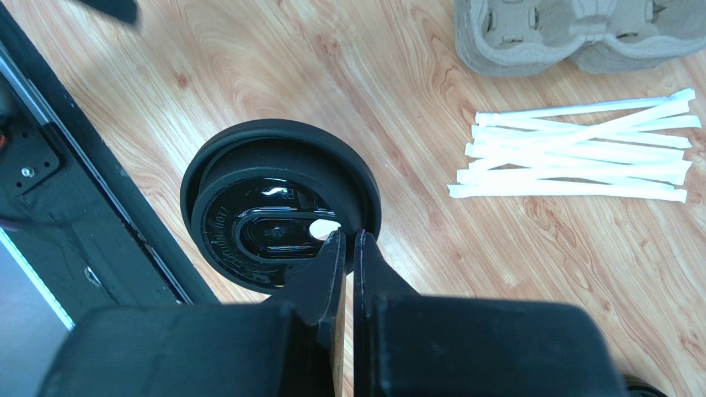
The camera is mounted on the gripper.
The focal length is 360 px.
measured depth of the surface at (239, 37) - 0.399 metres
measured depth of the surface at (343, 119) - 0.403 metres
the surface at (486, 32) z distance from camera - 0.342 metres
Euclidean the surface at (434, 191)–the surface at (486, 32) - 0.170 metres
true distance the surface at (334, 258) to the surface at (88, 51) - 0.456 metres
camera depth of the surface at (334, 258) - 0.108 metres
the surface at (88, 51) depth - 0.403 metres
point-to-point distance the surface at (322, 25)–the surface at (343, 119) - 0.107 metres
